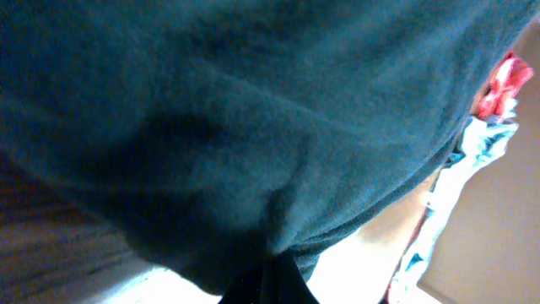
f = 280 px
Query: In this image, which is closer: point (252,273) or point (499,100)? Tell me briefly.
Result: Point (252,273) is the nearer one.
Query: Can you tell me which is farther away, point (461,146) or point (456,236)? Tell me briefly.
Result: Point (456,236) is further away.
Query: Depth comparison between point (518,212) and point (485,123): which is farther? Tell me briefly.
Result: Point (518,212) is further.
Query: How far apart are point (518,212) and point (499,100) in real space, point to point? Tell me briefly.
Result: About 45.4 cm.
Query: How far off is point (450,165) from whoever took this picture? Tell me briefly.
Result: It's about 44.4 cm away.
